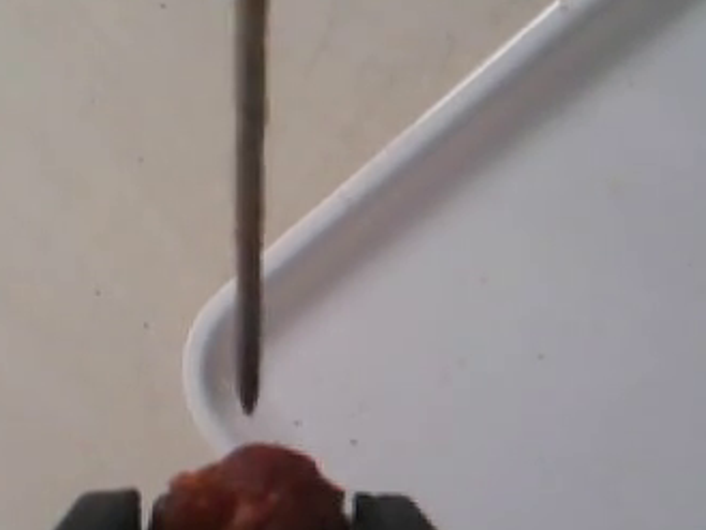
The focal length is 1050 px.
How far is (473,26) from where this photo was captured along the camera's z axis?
0.26m

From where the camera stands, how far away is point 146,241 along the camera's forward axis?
301mm

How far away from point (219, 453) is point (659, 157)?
0.14 meters

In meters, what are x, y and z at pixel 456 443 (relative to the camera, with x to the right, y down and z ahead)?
(0.027, 0.047, 0.282)

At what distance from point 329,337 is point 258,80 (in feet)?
0.24

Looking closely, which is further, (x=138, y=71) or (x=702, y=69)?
(x=138, y=71)

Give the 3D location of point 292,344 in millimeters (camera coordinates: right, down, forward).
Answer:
(-17, 22, 292)

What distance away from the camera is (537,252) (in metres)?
0.27

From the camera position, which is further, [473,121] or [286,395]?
[286,395]

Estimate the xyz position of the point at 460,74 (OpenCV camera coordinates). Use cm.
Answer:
(2.6, -4.7, 26.5)

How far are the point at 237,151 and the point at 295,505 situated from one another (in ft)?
0.61

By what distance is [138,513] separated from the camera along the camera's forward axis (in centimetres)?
10.8

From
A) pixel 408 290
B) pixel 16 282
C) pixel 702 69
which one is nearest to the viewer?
pixel 702 69

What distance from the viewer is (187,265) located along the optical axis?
0.30 m

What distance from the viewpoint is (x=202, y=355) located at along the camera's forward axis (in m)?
0.29

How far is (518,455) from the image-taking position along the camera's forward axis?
27.8 centimetres

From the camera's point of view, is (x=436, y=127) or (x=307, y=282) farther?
(x=307, y=282)

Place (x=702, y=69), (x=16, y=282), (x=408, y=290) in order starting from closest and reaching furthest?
1. (x=702, y=69)
2. (x=408, y=290)
3. (x=16, y=282)

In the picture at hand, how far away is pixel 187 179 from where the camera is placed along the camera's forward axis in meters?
0.29

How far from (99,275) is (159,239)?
2.4cm

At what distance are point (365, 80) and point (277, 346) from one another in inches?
3.02

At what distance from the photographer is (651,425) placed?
10.47 inches

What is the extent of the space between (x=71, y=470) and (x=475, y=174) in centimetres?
15.8
